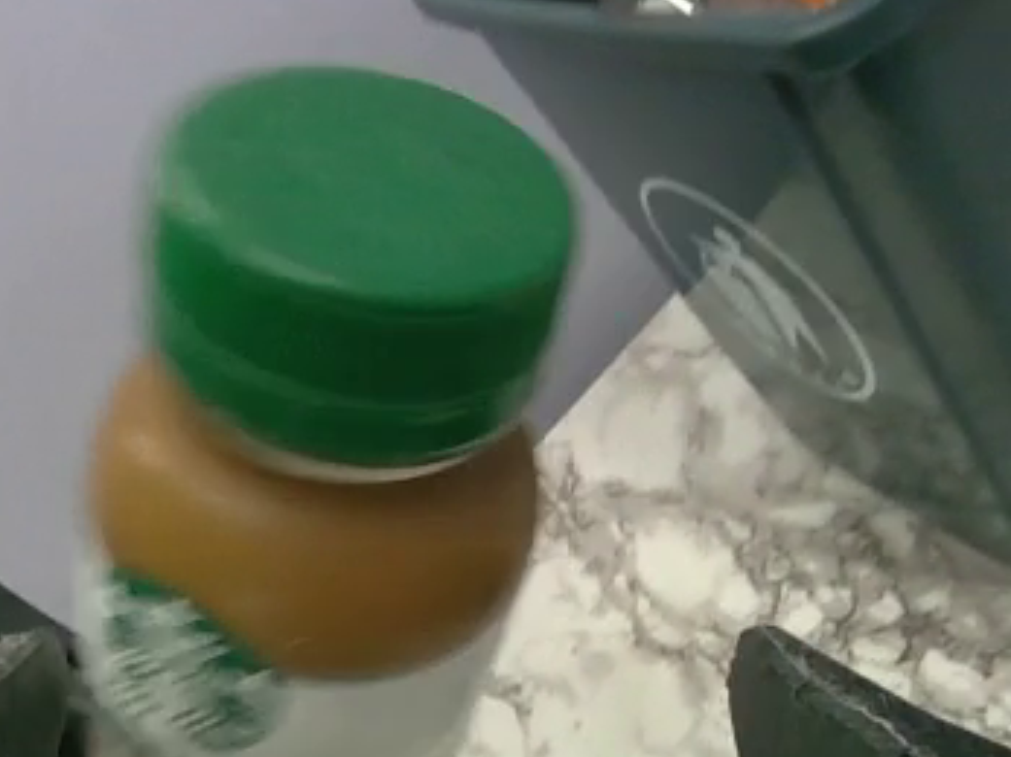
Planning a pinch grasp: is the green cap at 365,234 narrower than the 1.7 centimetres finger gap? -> No
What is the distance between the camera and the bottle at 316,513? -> 10.7 centimetres
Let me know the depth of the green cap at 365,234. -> 9.6 centimetres
